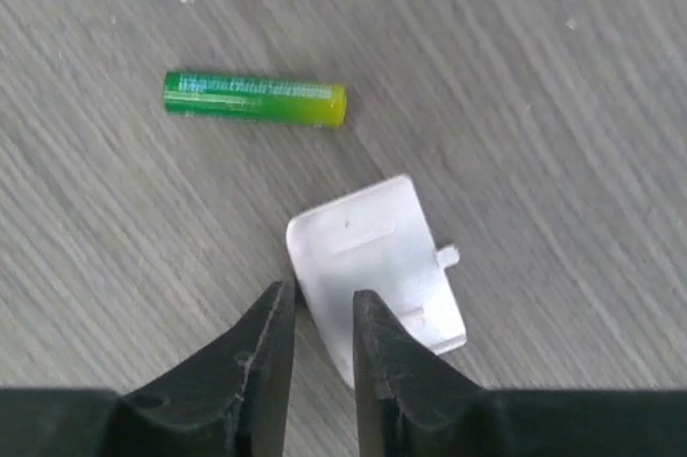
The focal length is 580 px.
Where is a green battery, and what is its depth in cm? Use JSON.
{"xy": [210, 93], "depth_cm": 13.4}
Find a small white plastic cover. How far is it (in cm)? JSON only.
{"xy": [358, 241], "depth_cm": 14.9}
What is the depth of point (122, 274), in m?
0.152
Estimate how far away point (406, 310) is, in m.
0.152
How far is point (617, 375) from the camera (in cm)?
15.9
